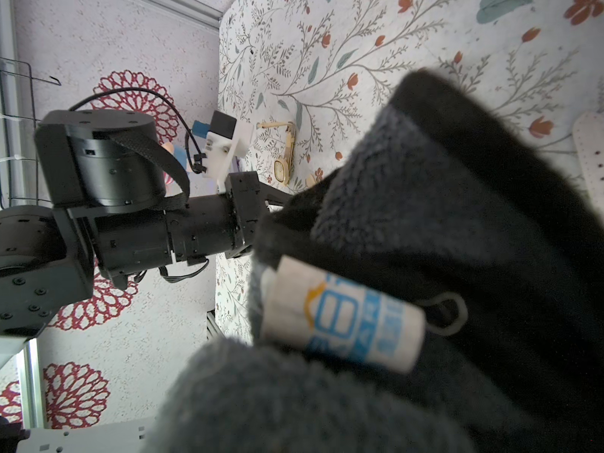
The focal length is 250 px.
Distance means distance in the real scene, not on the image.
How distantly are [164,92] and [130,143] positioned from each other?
55.4 centimetres

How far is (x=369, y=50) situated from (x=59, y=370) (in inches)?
32.79

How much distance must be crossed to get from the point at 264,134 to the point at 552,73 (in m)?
0.364

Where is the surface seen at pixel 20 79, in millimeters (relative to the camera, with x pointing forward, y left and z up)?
(445, 507, 247)

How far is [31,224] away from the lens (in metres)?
0.175

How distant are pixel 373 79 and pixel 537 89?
5.33 inches

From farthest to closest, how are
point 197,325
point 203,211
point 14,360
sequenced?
point 197,325
point 14,360
point 203,211

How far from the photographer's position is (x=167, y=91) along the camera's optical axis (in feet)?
1.976

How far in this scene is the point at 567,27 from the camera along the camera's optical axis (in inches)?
5.71

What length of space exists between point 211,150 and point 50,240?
0.494ft

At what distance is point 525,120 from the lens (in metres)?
0.162

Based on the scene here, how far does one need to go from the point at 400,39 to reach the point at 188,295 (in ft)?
2.375

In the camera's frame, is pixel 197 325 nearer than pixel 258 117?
No

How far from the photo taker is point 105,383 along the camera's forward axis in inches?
24.72

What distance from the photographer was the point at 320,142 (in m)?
0.321

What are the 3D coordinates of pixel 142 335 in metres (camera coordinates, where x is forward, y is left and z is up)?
(0.663, 0.416, -0.265)

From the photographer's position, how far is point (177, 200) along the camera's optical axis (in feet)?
0.703

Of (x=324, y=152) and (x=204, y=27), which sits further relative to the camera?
(x=204, y=27)

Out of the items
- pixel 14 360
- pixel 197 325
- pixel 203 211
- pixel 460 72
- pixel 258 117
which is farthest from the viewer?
pixel 197 325

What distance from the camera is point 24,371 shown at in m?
0.514

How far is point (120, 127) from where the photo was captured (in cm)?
15.6

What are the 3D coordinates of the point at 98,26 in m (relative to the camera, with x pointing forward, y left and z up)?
(0.512, 0.422, 0.386)

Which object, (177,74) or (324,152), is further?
(177,74)
